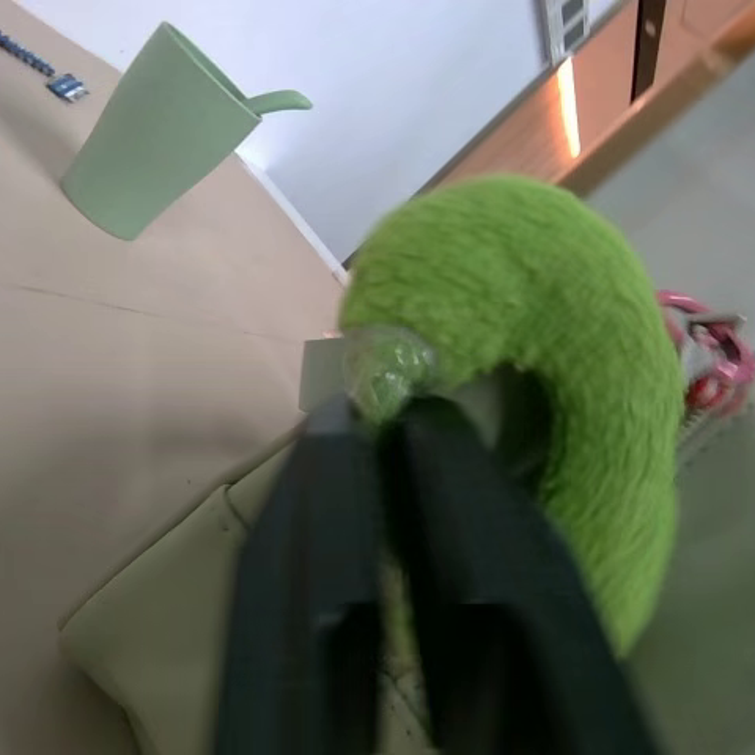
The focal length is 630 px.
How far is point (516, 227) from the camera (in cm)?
9.3
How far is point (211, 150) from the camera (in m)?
0.341
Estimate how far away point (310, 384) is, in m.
0.118
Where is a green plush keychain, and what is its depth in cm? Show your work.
Pixel: (493, 274)
Edges: (383, 221), (673, 493)
Apparent size = √((673 - 383)² + (493 - 221)²) = 398 px
Physical size ≈ 6.1 cm
Distance from the camera = focal length · physical size / apparent size = 630 · 6.1 / 398 = 9.7 cm
